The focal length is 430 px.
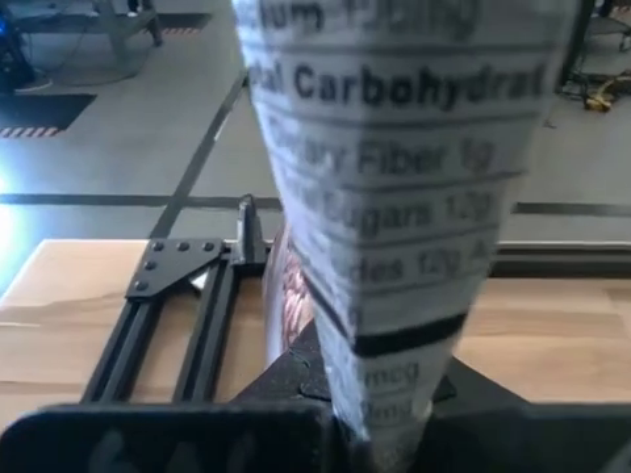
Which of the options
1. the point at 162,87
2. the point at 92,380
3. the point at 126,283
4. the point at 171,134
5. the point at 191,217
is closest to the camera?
the point at 92,380

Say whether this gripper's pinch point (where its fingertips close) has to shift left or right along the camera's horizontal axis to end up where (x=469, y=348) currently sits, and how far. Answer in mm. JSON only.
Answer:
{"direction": "right", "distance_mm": 95}

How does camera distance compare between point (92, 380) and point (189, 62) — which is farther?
point (189, 62)

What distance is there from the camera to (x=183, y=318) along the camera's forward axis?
0.312 meters

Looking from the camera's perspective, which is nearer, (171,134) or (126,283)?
(126,283)

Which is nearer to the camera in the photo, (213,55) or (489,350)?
(489,350)

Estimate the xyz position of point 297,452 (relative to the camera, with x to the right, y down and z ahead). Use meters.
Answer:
(-0.002, 0.018, 0.036)

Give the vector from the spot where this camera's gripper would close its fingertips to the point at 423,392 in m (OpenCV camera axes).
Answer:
(0.005, 0.001, -0.053)

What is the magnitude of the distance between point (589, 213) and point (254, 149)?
1477mm

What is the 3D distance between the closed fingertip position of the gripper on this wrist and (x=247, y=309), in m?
0.225

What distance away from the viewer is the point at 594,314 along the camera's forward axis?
0.303 meters

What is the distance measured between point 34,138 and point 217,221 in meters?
1.336

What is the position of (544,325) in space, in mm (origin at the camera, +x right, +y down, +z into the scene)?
(162, 63, 299)

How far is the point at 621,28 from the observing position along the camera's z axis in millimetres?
2648

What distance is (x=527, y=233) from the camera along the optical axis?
1610 millimetres

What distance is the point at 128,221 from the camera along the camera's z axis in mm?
1719

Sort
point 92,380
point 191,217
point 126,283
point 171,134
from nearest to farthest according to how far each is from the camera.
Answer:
point 92,380
point 126,283
point 191,217
point 171,134

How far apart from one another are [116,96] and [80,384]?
2703mm

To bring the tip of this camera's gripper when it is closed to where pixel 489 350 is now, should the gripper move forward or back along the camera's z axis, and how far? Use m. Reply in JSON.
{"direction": "forward", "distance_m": 0.177}

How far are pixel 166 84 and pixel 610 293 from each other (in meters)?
2.792

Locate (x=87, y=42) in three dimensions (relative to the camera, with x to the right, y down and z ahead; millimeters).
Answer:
(-1673, -1422, 3102)

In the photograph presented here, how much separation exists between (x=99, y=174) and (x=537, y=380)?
6.885 ft

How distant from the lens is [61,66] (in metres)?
2.840

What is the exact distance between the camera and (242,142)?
212.2 centimetres

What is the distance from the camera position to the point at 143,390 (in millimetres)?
270

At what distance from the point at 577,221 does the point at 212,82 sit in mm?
2156

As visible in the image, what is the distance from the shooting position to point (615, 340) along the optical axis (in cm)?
28.6
